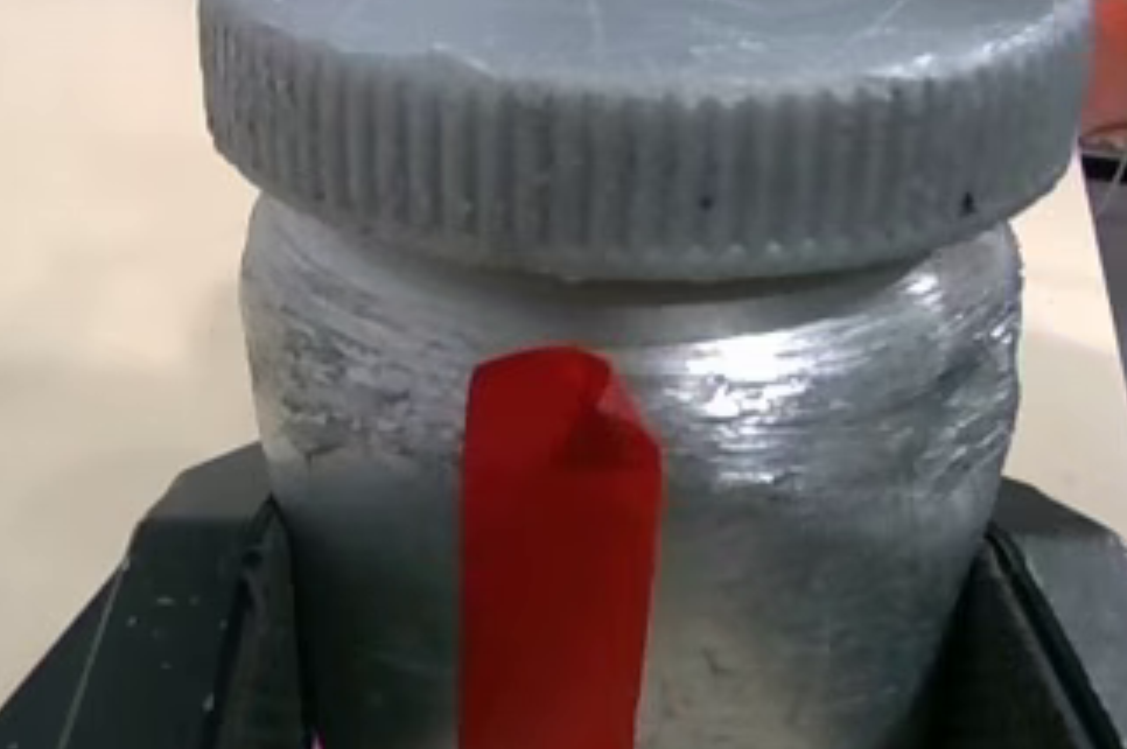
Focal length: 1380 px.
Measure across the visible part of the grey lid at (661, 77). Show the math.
Physical size ≈ 4.3 cm
Opposite edges: (206, 62), (1080, 92)
Size in pixels = √((1080 - 206)² + (92 - 62)²) = 875 px
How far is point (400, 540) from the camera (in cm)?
7.1
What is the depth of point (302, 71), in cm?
6.3
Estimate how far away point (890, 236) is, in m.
0.062
